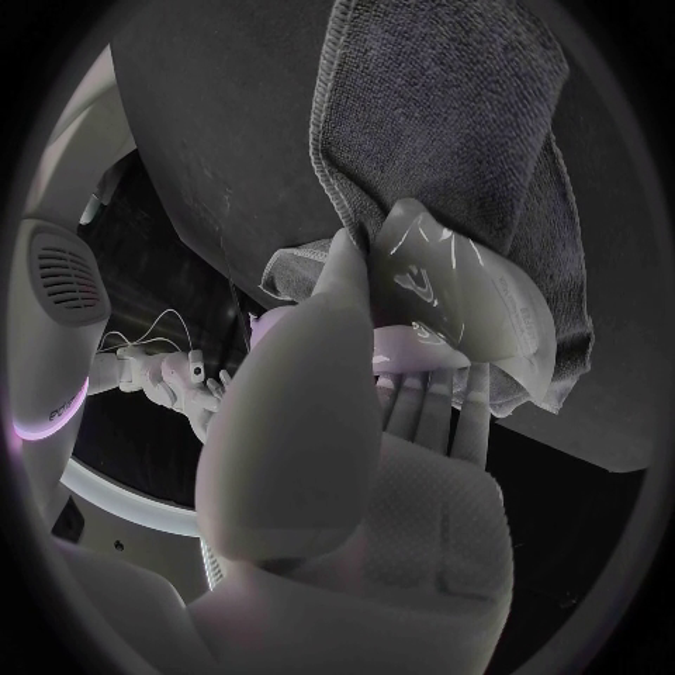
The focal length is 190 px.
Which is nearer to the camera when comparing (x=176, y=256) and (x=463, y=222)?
(x=463, y=222)

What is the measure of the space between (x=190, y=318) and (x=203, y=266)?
0.926 feet

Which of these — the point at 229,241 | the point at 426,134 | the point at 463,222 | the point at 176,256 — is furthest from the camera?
the point at 176,256

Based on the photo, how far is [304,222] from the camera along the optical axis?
14.4 cm

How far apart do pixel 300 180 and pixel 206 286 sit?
1280 mm

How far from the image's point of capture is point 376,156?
71mm

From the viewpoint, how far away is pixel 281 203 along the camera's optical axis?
135 millimetres

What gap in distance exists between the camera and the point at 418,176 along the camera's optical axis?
69mm

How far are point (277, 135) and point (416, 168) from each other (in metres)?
0.080

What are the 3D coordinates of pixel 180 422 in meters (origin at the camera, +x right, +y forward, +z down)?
(-1.125, 1.029, 0.484)

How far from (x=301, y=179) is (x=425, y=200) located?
0.257 feet

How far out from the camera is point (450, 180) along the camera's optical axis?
0.061m

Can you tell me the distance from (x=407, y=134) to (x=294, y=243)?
0.143 metres

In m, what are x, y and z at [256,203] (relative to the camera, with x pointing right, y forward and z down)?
(-0.076, 0.150, -0.099)

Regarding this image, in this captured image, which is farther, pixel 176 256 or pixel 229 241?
pixel 176 256

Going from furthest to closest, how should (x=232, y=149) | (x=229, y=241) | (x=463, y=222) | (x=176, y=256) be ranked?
(x=176, y=256)
(x=229, y=241)
(x=232, y=149)
(x=463, y=222)

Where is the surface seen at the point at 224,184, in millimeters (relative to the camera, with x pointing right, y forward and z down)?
(-113, 146, -121)

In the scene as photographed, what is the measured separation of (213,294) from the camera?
1095mm

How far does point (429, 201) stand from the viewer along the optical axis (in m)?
0.075

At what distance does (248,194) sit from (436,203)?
156 millimetres

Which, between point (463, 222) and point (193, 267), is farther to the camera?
point (193, 267)

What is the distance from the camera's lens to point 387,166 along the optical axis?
7.2 centimetres

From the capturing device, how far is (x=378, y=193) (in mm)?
87
